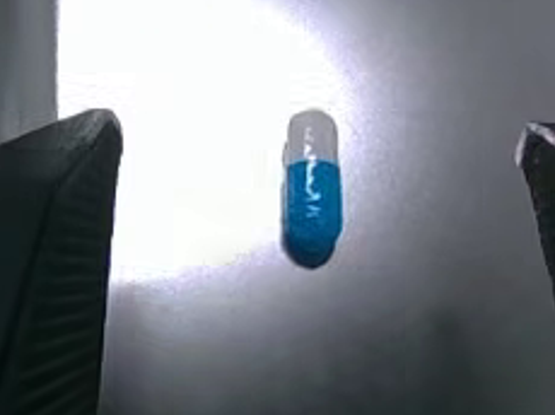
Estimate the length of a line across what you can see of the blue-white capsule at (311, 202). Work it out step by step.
Physical size ≈ 2.3 cm
Opposite edges: (311, 109), (311, 269)
Size in the image = 269 − 109 = 160 px
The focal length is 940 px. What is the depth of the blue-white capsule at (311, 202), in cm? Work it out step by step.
Distance = focal length × physical size ÷ size in the image = 940 × 2.3 ÷ 160 = 13.5 cm
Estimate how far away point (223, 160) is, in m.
0.132
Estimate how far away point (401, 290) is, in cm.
12.6
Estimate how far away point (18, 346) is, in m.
0.063
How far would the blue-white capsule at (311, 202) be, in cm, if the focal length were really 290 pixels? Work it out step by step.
Distance = focal length × physical size ÷ size in the image = 290 × 2.3 ÷ 160 = 4.2 cm
